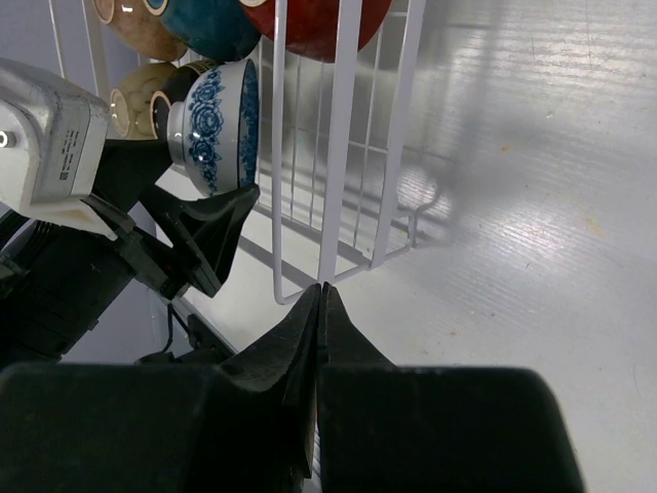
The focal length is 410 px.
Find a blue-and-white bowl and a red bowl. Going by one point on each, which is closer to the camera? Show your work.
Blue-and-white bowl: pixel (213, 127), depth: about 26.6 cm
Red bowl: pixel (311, 17), depth: about 23.8 cm
Comparison: 23.8 < 26.6
Closer: red bowl
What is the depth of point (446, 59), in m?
0.276
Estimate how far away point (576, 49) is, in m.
0.221
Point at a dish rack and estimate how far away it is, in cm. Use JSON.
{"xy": [330, 161], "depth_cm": 22.5}
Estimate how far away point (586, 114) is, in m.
0.225
